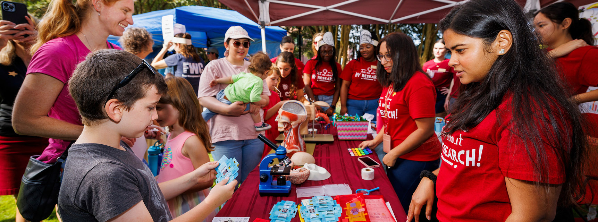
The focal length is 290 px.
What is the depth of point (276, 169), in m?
1.674
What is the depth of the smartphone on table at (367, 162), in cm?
215.4
